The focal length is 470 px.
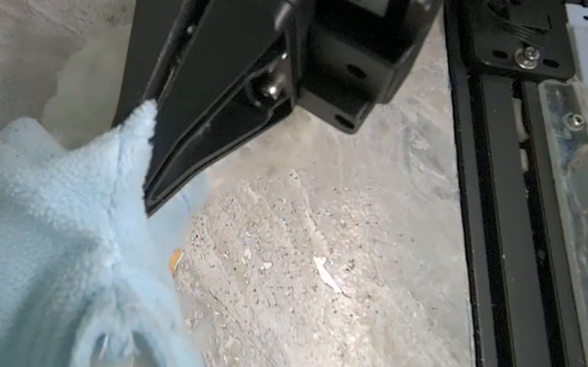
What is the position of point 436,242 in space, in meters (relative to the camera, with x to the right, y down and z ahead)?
(0.081, 0.033, 0.338)

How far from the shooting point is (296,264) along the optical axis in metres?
0.304

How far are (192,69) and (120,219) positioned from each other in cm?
4.5

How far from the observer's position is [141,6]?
13.3 centimetres

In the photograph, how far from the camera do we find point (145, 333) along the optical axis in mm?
109

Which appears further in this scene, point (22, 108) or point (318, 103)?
point (22, 108)

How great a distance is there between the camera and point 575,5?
1.445 feet

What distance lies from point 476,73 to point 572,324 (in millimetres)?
161

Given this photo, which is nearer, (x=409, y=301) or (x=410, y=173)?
(x=409, y=301)

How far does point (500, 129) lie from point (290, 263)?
179 mm

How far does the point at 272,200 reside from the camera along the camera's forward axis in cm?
31.3

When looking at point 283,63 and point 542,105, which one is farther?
point 542,105

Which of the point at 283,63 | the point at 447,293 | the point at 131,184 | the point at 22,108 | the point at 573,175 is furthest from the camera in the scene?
the point at 573,175

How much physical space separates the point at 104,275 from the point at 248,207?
19.5cm

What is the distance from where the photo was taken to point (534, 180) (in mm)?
379

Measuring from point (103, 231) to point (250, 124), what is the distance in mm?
71

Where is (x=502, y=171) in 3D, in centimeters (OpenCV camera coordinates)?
(12.8, -0.9, 37.1)

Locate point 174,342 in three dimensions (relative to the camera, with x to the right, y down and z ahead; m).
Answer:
(-0.029, 0.037, 0.115)

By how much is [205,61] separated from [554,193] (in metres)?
0.307

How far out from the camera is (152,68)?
0.438ft

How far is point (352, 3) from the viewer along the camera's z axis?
143 millimetres

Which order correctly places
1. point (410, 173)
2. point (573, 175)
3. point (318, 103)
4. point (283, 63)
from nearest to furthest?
1. point (283, 63)
2. point (318, 103)
3. point (410, 173)
4. point (573, 175)

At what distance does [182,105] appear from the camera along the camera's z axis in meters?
0.133
